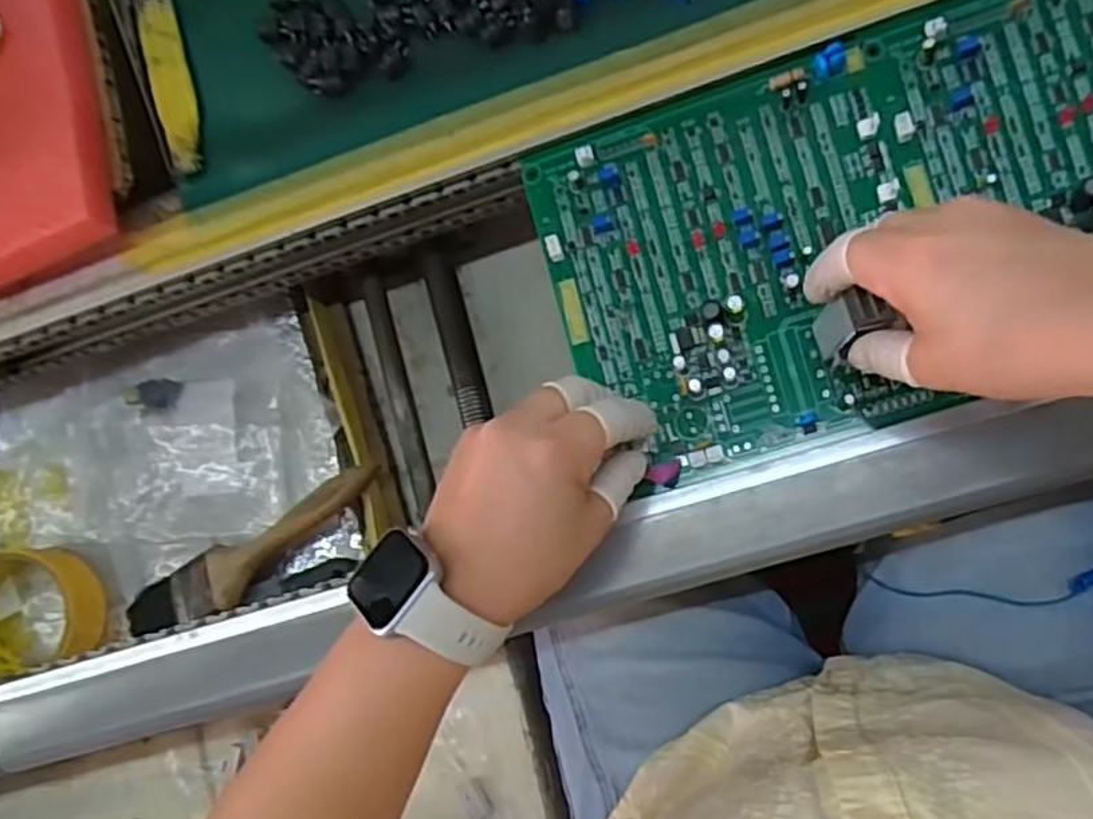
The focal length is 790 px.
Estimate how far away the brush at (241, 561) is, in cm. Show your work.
Opposite edges: (128, 623), (377, 476)
Actual span parallel to the image plane: about 18.4 cm
Span in pixels = sqrt((377 - 128)^2 + (623 - 476)^2) = 289 px
Distance = focal length * actual span / span in pixels = 790 * 18.4 / 289 = 50.3 cm
